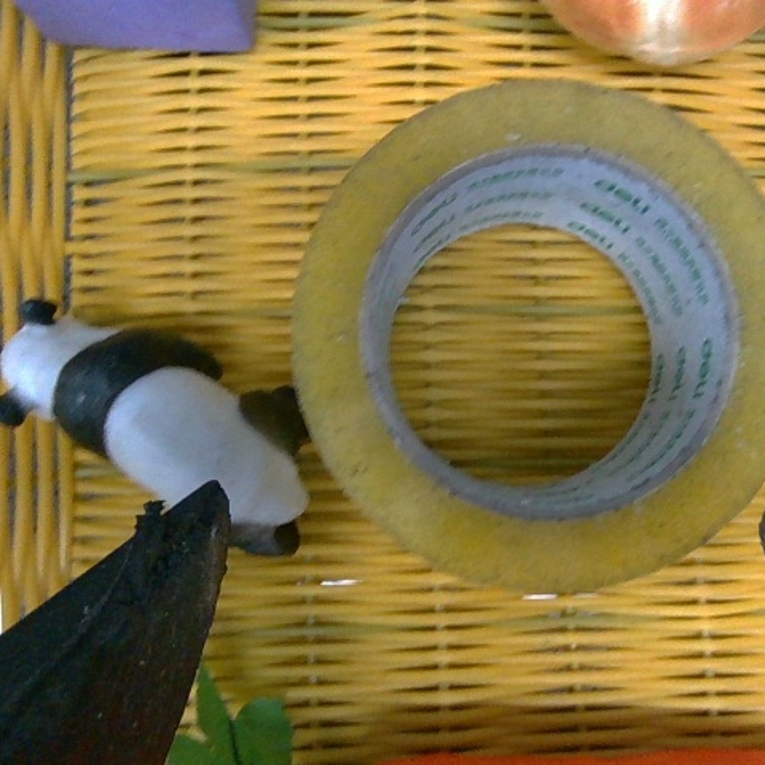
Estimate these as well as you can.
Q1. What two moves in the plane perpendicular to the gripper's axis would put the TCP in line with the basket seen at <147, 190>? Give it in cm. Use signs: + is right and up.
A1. -9.4, 2.5

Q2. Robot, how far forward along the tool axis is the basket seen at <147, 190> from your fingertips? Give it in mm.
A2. 112

